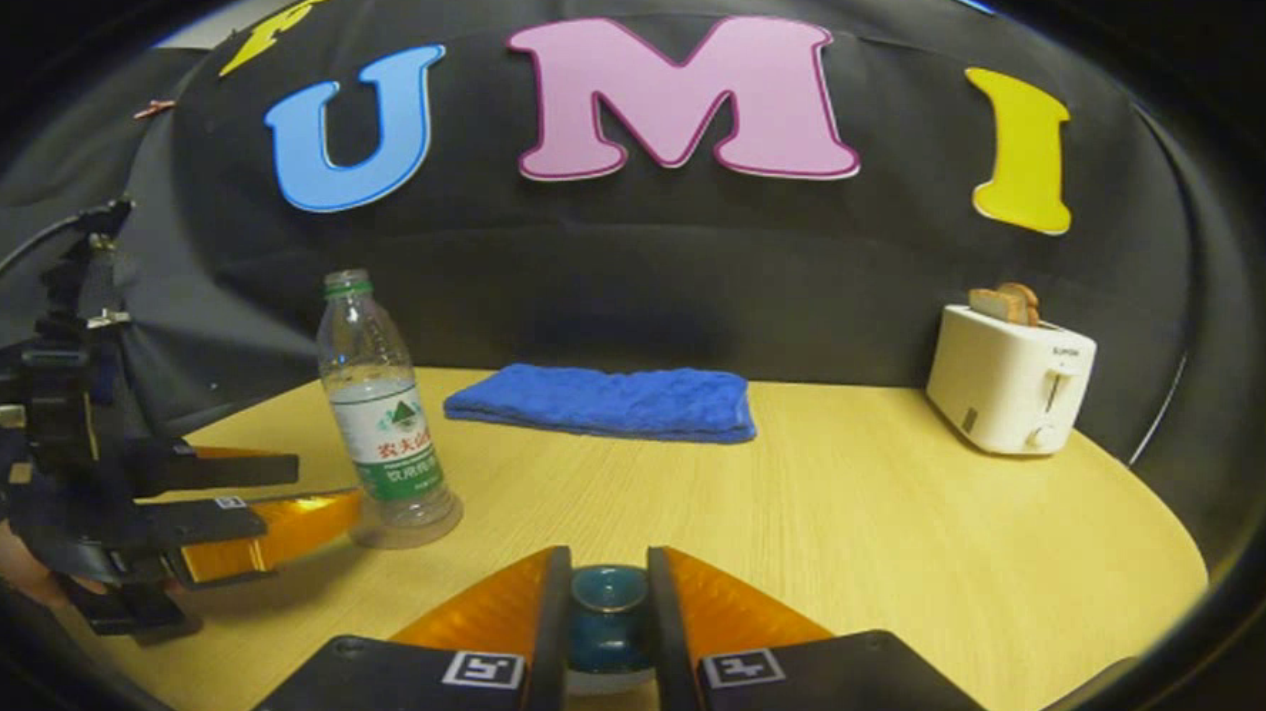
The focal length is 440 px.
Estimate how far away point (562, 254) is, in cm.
47.7
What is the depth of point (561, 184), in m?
0.417
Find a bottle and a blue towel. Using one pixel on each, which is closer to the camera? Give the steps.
Bottle: at (365, 365), depth: about 21.1 cm
Blue towel: at (656, 403), depth: about 46.8 cm
Comparison: 21.1 < 46.8
Closer to the camera: bottle
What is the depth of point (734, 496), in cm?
31.7
